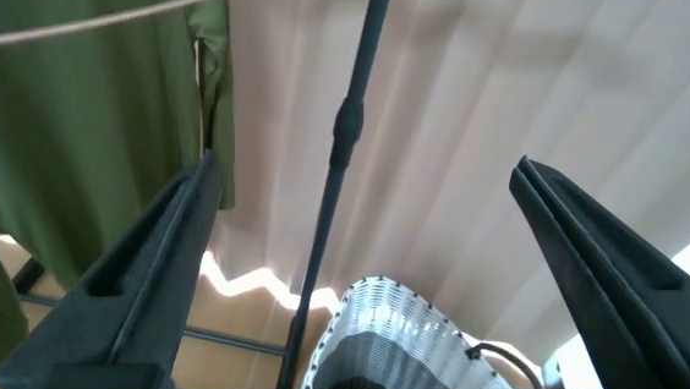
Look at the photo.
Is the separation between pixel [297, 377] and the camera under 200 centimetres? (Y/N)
Y.
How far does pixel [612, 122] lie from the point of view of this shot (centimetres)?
Depth: 67.5 centimetres.
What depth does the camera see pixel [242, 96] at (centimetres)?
71.5 centimetres from the camera.
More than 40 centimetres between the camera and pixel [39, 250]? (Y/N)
Y.
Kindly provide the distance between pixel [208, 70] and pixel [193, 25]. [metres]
Roughly 0.065 metres.
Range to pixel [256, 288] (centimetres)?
112.7 centimetres from the camera.
